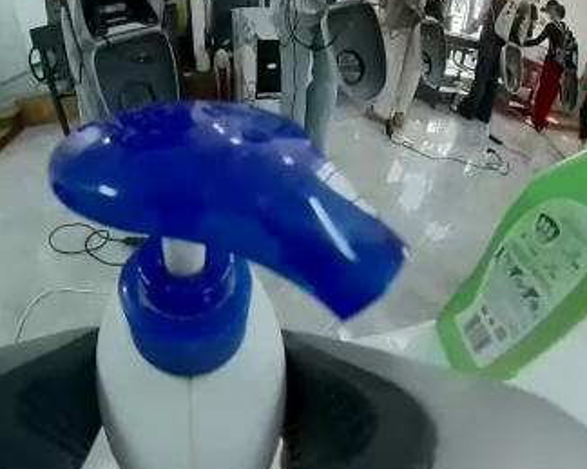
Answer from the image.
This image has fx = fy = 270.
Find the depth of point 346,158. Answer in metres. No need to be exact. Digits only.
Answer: 1.72
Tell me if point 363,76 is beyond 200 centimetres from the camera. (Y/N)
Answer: N
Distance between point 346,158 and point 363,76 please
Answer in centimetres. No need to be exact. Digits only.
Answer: 56
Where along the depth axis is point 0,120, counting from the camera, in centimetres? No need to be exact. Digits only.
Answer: 134
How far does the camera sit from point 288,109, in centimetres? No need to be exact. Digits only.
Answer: 138
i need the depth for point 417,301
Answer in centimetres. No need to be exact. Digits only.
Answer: 104
